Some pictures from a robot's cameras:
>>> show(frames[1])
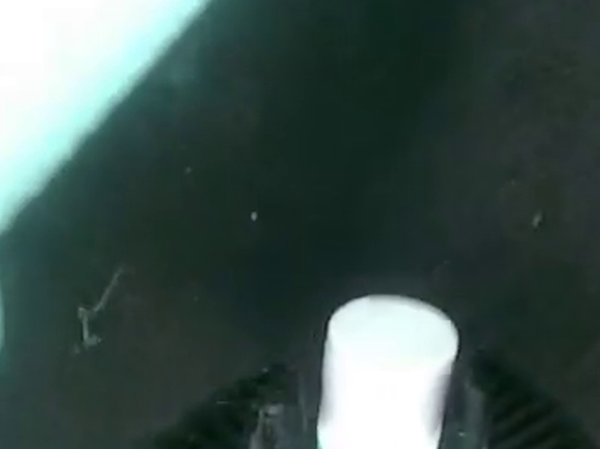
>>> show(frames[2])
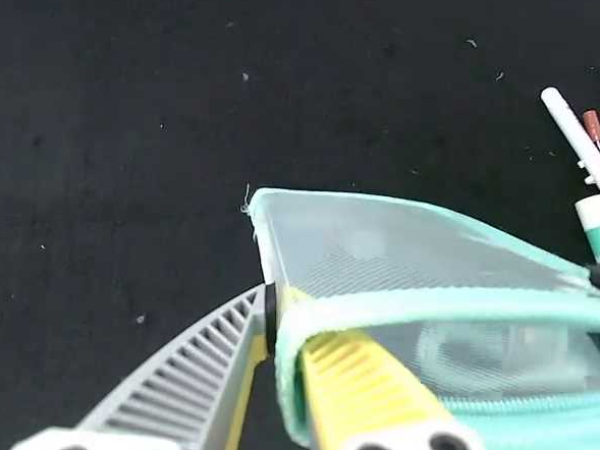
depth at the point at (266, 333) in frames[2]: 12.5 cm
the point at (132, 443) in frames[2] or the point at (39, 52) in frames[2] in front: The point at (132, 443) in frames[2]
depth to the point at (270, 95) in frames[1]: 11.7 cm
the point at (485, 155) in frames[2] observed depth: 34.3 cm
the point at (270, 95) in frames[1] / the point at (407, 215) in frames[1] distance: 2.8 cm
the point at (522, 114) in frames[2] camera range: 35.7 cm
